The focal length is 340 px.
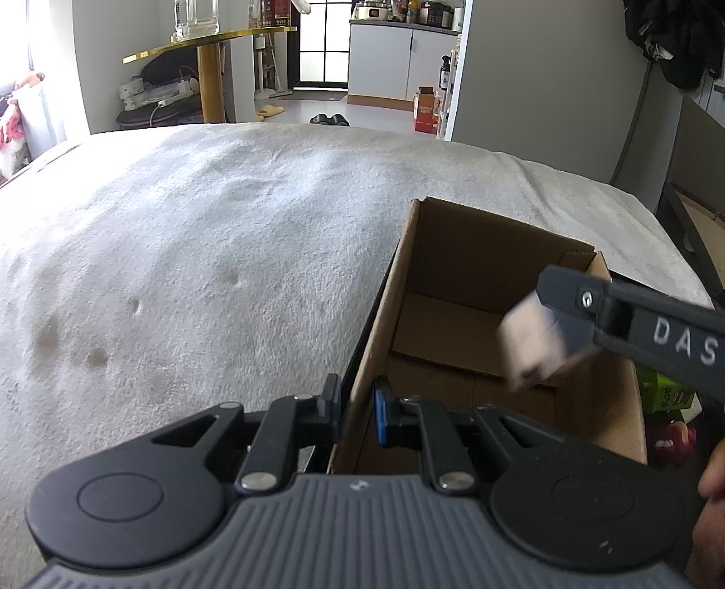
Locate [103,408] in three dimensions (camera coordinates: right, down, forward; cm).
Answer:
(-19.4, 8.3, 19.5)

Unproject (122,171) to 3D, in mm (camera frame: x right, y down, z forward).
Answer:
(-443, -244, 489)

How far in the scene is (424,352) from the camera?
23.3 centimetres

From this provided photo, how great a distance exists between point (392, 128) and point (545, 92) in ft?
3.437

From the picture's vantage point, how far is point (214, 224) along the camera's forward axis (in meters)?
0.354

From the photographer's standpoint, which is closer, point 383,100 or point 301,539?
point 301,539

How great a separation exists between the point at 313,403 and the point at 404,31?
2624mm

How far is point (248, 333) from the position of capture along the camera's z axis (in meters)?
0.247

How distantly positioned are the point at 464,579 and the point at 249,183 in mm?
482

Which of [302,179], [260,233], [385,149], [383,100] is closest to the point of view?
[260,233]

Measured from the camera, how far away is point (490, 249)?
21.8 cm

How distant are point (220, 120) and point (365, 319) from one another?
0.945 m

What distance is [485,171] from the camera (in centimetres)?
51.6

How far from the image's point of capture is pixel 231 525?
1.79 inches

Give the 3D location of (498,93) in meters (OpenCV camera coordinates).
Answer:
(0.605, -0.884, 1.143)

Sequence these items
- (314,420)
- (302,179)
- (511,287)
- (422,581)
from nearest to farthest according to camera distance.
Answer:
(422,581)
(314,420)
(511,287)
(302,179)

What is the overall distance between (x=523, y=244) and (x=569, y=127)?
1.464 m

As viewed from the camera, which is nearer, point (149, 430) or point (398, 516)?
point (398, 516)

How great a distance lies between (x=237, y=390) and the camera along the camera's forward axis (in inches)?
8.39

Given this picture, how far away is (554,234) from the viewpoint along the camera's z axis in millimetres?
195

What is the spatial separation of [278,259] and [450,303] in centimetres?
16.1

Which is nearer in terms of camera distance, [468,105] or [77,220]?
[77,220]

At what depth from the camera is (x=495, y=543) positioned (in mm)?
42
